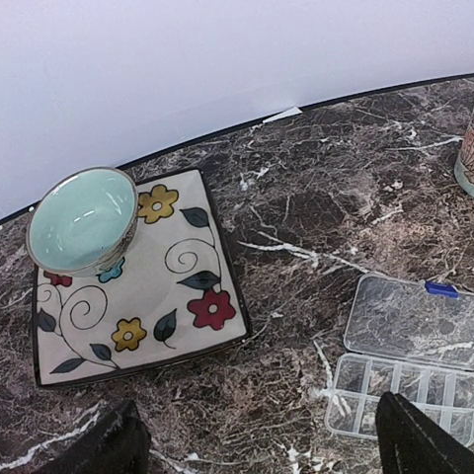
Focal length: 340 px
Would a rightward sideways sweep of the gripper, in the camera's view, be the direction that could clip the lid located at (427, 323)?
yes
On a round trip from its current spot to the lid and back, does the gripper's outbound leg head left in the camera view?
no
